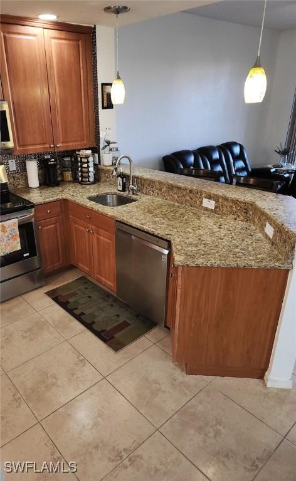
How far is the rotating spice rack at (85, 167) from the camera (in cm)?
342.8
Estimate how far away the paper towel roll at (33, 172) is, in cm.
323.0
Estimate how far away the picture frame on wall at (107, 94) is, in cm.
342.1
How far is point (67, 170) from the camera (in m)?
3.566
